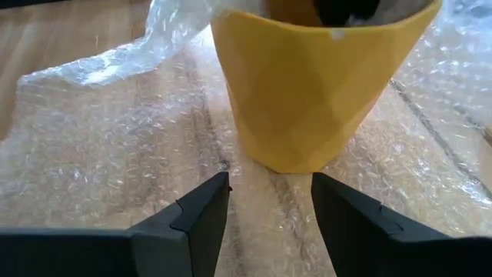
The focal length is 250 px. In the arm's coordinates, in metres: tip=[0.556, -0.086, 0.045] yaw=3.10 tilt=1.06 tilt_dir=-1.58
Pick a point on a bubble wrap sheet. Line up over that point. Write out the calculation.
Bubble wrap sheet: at (121, 138)
Going straight down, the gripper lands at: (271, 217)
Gap right in the image ~ -0.100 m
Gap up in the image ~ 0.057 m
Image right, in the arm's axes = (cos(yaw), sin(yaw)) = (cos(3.10), sin(3.10)) = (-0.999, 0.042)
Image up, in the arm's axes = (-sin(yaw), cos(yaw)) = (-0.042, -0.999)
Move = gap right * image right + gap up * image up = -0.100 * (-0.999, 0.042) + 0.057 * (-0.042, -0.999) = (0.098, -0.061) m
Target = tip + move = (0.556, -0.086) + (0.098, -0.061) = (0.654, -0.147) m
Length of the move = sqrt(0.098**2 + (-0.061)**2) = 0.115 m
Already lined up (within 0.02 m)? 0.115 >= 0.02, so no
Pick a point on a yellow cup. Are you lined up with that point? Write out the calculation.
Yellow cup: at (308, 74)
Going straight down, the gripper lands at: (271, 217)
Gap right in the image ~ 0.014 m
Gap up in the image ~ 0.016 m
Image right, in the arm's axes = (cos(yaw), sin(yaw)) = (cos(3.10), sin(3.10)) = (-0.999, 0.042)
Image up, in the arm's axes = (-sin(yaw), cos(yaw)) = (-0.042, -0.999)
Move = gap right * image right + gap up * image up = 0.014 * (-0.999, 0.042) + 0.016 * (-0.042, -0.999) = (-0.015, -0.015) m
Target = tip + move = (0.556, -0.086) + (-0.015, -0.015) = (0.541, -0.101) m
Length of the move = sqrt((-0.015)**2 + (-0.015)**2) = 0.021 m
Lined up (within 0.02 m)? 0.021 >= 0.02, so no
